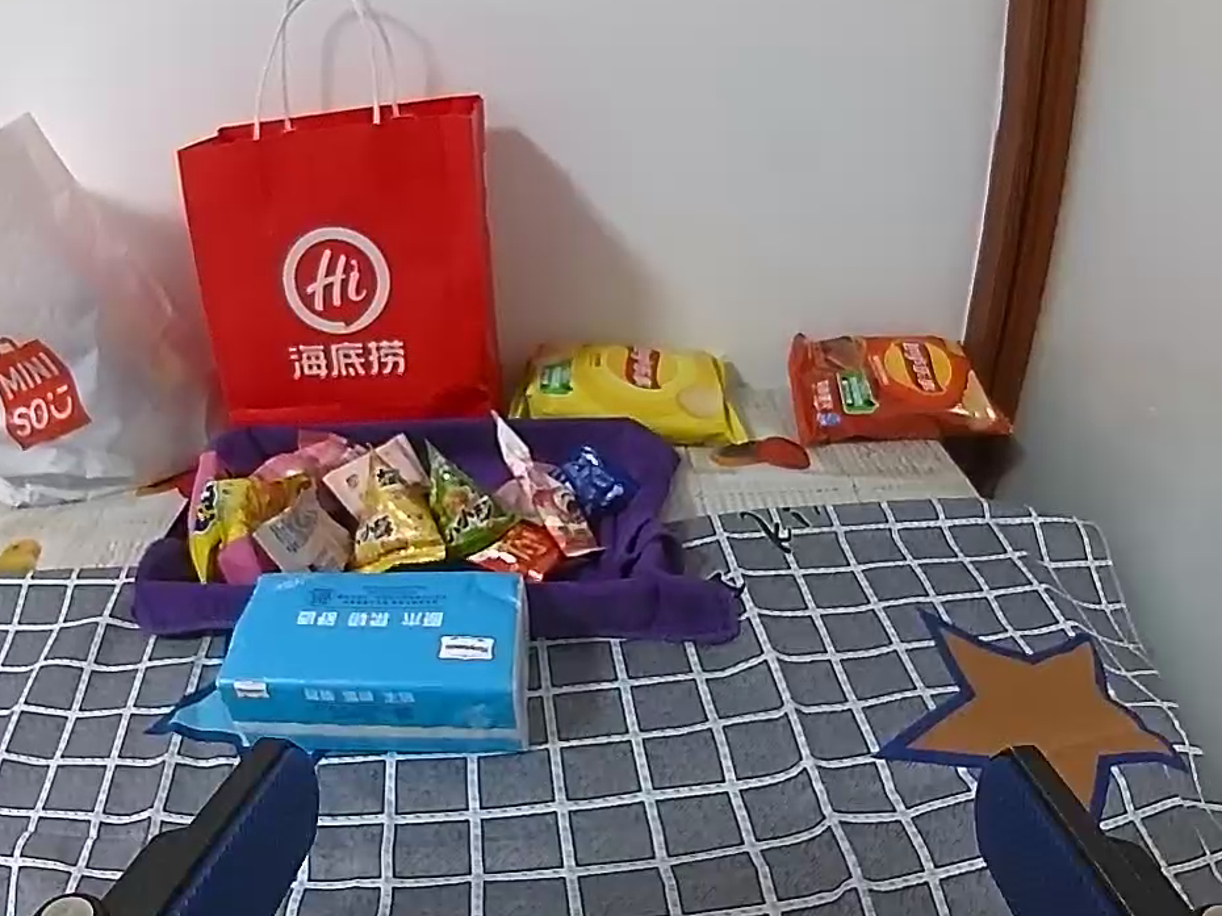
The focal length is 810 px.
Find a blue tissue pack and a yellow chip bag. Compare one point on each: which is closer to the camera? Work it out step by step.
Blue tissue pack: at (329, 660), depth: about 37.2 cm
Yellow chip bag: at (672, 393), depth: about 65.9 cm
Comparison: 37.2 < 65.9
Answer: blue tissue pack
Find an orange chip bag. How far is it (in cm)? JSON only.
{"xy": [854, 388], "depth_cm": 67.6}
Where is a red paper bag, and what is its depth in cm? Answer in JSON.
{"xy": [343, 268], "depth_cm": 54.4}
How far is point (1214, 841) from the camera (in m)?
0.344
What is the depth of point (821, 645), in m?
0.468
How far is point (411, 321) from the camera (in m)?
0.573
